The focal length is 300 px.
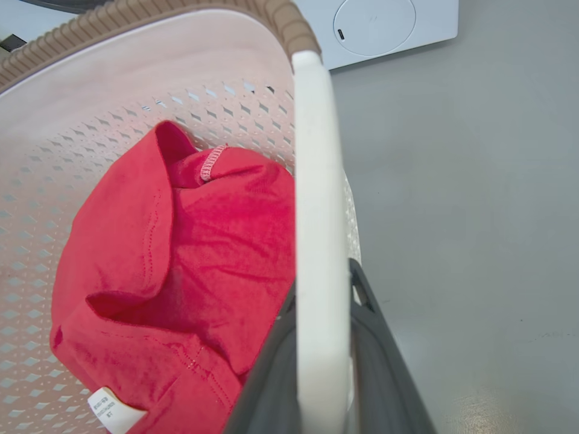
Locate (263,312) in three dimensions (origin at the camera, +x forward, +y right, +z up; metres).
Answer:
(0.175, -0.015, -0.056)

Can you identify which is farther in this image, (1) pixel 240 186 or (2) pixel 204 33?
(1) pixel 240 186

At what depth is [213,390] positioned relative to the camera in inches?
6.44

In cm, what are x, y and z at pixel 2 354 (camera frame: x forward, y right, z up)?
(21.1, -19.2, -9.2)

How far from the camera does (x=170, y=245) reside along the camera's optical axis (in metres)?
0.181

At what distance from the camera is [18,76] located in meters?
0.164

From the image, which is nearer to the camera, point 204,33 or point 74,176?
point 204,33

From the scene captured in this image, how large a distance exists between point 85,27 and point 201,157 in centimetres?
8.1

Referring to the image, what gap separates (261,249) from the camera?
185mm

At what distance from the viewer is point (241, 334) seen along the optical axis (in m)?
0.174

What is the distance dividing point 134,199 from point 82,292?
62 mm

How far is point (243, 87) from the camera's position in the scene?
158mm

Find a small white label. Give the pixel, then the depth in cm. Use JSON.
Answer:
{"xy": [115, 412], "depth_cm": 16.8}

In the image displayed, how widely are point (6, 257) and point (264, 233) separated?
0.189 m

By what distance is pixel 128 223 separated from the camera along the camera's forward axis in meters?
0.193

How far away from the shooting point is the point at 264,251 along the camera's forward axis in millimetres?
185

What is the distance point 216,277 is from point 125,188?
8.4 centimetres
